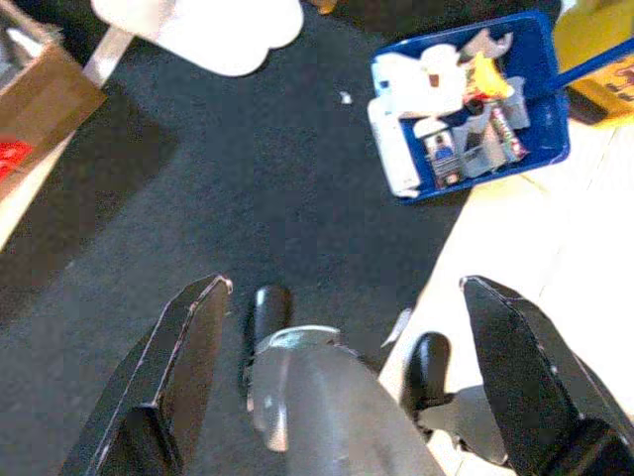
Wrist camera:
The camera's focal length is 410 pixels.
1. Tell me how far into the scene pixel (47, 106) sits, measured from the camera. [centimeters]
51.2 cm
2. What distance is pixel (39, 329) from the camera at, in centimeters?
60.0 cm
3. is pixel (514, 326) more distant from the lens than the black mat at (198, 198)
no
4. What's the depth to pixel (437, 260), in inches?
29.0 in
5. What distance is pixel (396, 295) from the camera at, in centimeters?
71.9 cm
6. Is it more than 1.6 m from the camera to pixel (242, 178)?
no
